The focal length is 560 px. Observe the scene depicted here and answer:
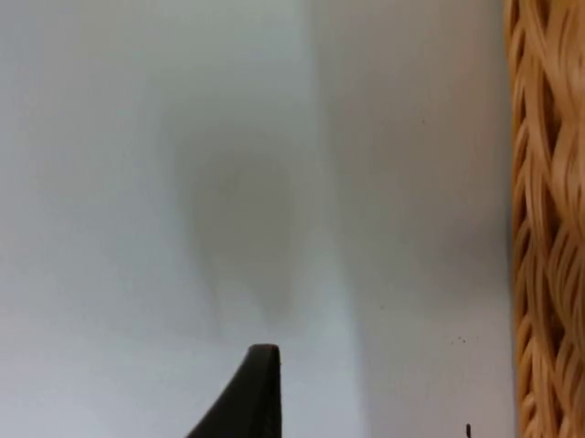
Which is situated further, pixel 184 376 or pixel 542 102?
pixel 184 376

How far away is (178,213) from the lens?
0.13 m

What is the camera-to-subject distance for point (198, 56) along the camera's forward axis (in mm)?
127

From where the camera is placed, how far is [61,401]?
0.14m

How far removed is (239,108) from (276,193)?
2.2 cm

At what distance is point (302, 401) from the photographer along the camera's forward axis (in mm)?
150

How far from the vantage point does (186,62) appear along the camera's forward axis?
4.98 inches

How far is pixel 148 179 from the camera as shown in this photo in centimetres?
13.0

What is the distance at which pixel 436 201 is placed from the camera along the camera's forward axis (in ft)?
0.48

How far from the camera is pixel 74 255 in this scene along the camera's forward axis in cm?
13.0

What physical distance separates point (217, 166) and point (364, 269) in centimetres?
4.6

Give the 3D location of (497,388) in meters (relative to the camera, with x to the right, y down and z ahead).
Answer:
(0.057, 0.045, 0.161)

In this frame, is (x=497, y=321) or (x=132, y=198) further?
(x=497, y=321)

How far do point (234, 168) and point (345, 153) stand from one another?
2.7 centimetres

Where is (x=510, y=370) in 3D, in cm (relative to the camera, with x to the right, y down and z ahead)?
(6.1, 4.0, 16.0)

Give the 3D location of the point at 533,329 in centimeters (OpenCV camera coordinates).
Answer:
(6.0, 2.6, 14.3)

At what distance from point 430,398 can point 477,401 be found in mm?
14

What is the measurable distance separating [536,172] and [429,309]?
4.6cm

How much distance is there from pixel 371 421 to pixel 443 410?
2.1 centimetres

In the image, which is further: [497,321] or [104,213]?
[497,321]

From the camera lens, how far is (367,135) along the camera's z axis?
138mm
